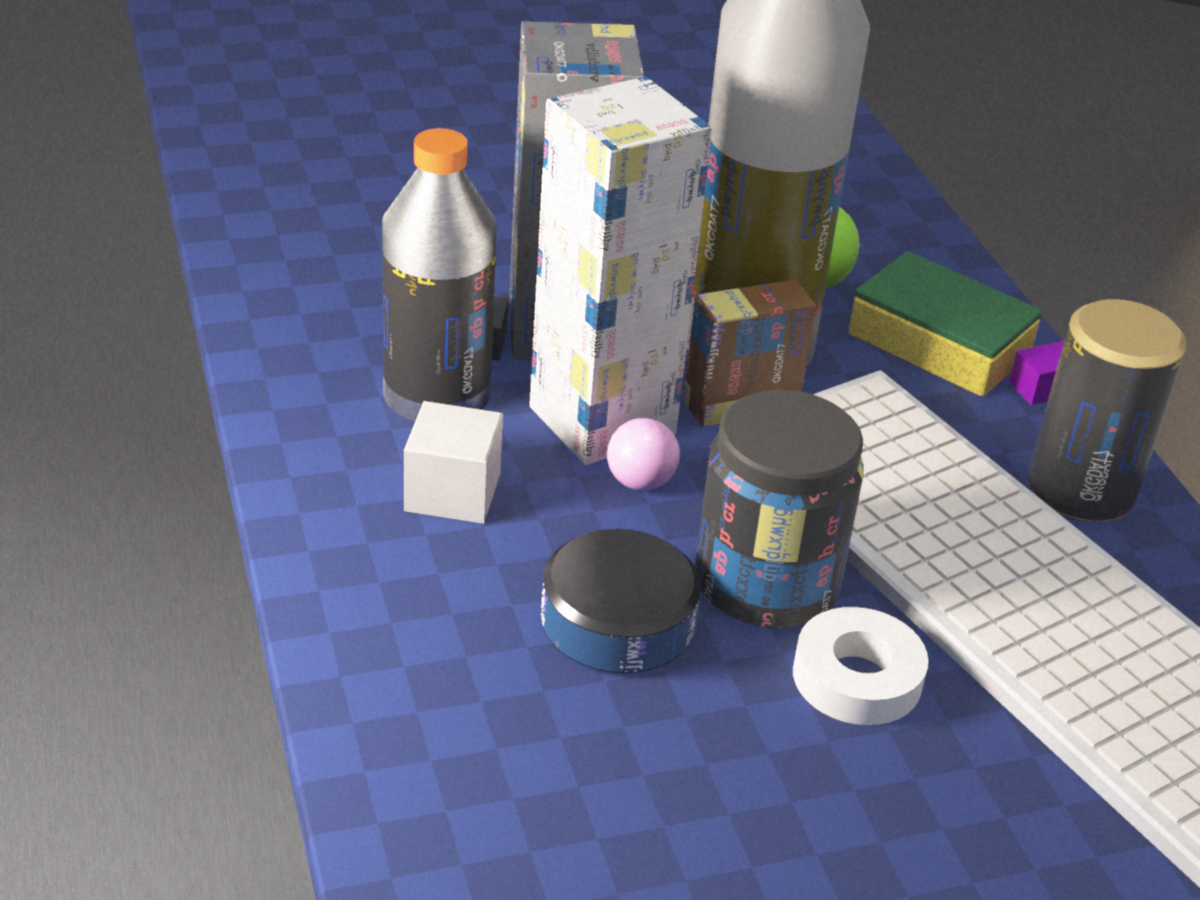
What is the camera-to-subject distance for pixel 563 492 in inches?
42.63

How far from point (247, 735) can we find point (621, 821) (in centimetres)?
108.8

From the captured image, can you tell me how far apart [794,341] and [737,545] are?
0.659ft

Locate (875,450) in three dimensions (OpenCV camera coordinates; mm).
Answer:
(168, 0, 1108)

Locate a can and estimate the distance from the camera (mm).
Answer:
(620, 600), 961 mm

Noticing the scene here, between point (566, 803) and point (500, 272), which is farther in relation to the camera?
point (500, 272)

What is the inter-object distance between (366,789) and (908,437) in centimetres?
41.8

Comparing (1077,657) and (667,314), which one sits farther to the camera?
(667,314)

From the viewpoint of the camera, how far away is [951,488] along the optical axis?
1086 mm

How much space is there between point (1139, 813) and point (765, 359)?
36.6 centimetres

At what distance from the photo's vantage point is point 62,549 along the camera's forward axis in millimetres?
2106

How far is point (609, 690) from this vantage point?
95.8 cm

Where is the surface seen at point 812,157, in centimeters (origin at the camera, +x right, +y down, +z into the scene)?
(12.7, -17.5, 108.7)

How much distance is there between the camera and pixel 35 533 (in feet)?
6.97

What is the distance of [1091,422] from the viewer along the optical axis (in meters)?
1.05

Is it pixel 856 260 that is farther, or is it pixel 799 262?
pixel 856 260

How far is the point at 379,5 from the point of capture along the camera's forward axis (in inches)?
62.49

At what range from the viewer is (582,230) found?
3.352 feet

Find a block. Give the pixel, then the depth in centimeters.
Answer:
[452, 462], 103.0 centimeters
